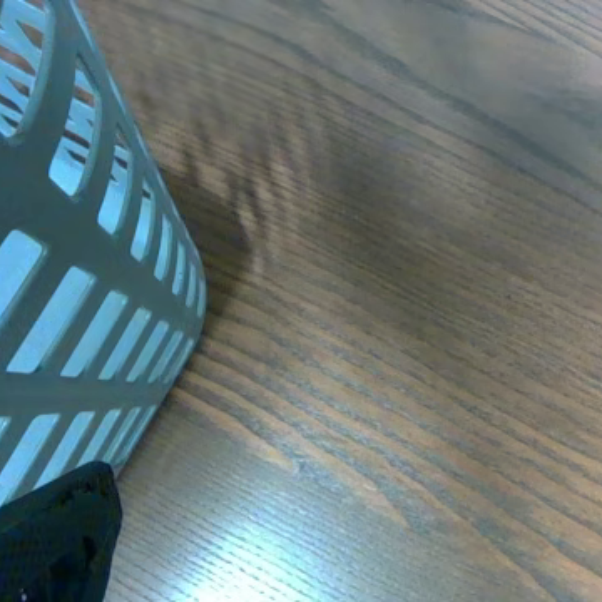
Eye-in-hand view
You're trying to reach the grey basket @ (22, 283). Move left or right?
left
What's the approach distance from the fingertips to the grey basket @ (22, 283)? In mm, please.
19
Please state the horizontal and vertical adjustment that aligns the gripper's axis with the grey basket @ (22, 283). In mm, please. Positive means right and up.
-64, 32
